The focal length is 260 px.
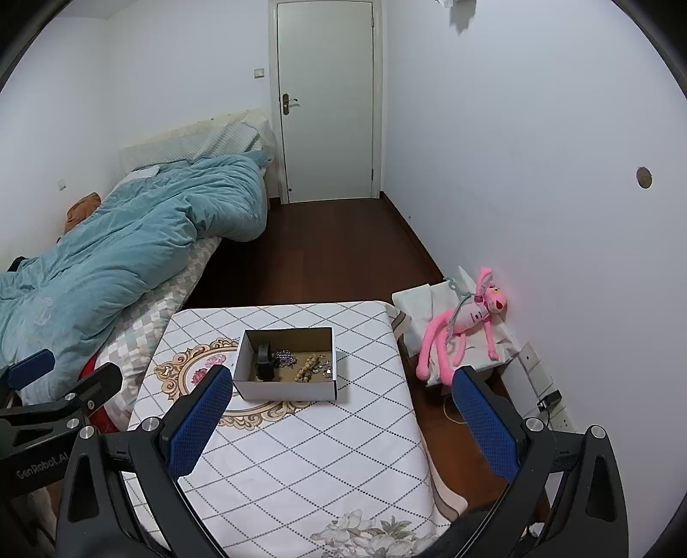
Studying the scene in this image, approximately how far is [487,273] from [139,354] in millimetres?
1109

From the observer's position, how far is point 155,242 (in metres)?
0.625

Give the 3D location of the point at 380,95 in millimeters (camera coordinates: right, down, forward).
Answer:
(331, -1676, 1789)

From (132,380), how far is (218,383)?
1.970ft

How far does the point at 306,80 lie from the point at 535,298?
2206 millimetres

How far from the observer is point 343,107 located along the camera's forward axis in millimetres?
1843

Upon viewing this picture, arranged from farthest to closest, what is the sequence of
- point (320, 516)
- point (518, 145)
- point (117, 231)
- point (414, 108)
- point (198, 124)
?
point (198, 124), point (414, 108), point (117, 231), point (518, 145), point (320, 516)

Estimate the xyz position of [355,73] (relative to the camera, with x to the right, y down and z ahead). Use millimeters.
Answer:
(115, -1813, 1644)

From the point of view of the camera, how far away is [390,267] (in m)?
1.551

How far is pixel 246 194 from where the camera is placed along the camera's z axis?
1.327 m

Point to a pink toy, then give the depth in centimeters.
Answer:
(468, 326), 85.6 centimeters

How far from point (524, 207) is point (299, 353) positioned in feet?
2.491

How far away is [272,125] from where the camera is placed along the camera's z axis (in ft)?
6.158

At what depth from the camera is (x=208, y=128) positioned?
1716 mm

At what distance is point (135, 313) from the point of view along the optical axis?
57.3 centimetres

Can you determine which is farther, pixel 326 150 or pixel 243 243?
pixel 326 150

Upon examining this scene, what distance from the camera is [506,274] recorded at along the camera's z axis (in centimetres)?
78.7

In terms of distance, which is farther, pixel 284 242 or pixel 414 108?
pixel 284 242
